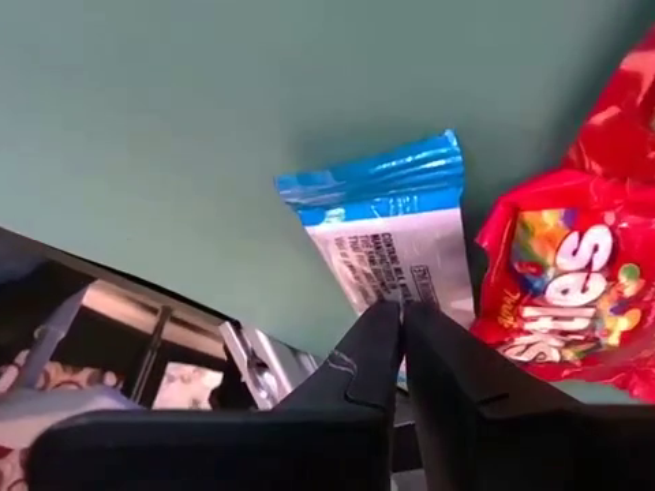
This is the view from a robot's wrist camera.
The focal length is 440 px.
depth of the shiny red packet @ 640,233
Reply in plain English. About 0.072 m from the camera.
Give the depth of the slim white-and-blue candy bar @ 388,242 relative to the camera. Reply in plain English. About 0.087 m from the camera.
Depth reading at the point at 366,122? Reply in plain English. Approximately 0.075 m.
